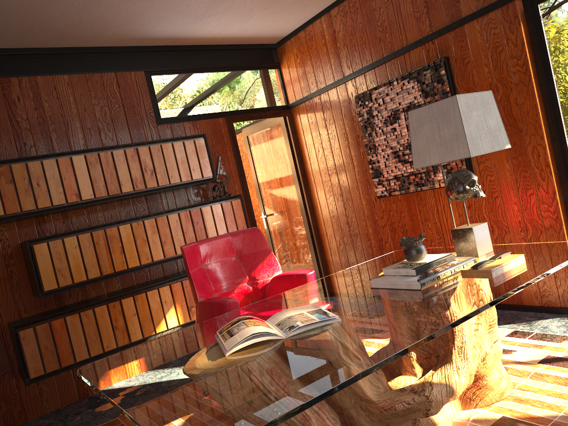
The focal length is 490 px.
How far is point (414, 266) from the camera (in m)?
2.119
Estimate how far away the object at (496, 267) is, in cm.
195.9
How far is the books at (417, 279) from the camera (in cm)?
211.9
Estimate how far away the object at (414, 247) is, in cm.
214.9
